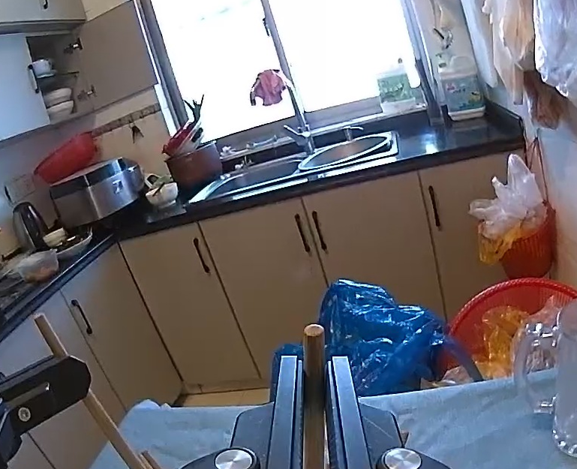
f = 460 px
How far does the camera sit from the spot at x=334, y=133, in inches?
71.8 inches.
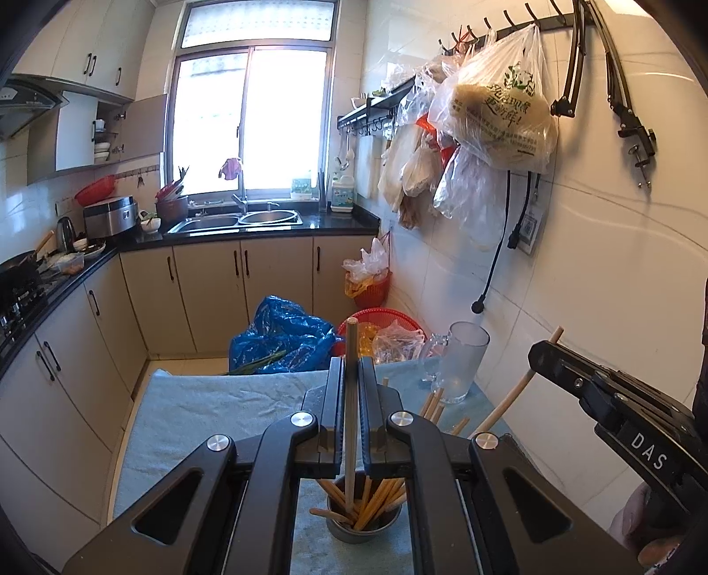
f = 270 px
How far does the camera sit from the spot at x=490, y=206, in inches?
22.4 inches.
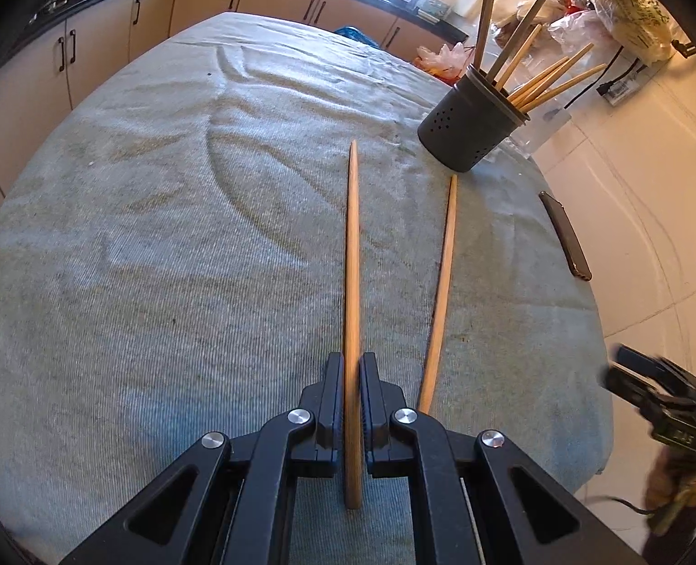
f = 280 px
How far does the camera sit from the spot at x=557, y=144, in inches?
20.8 inches.
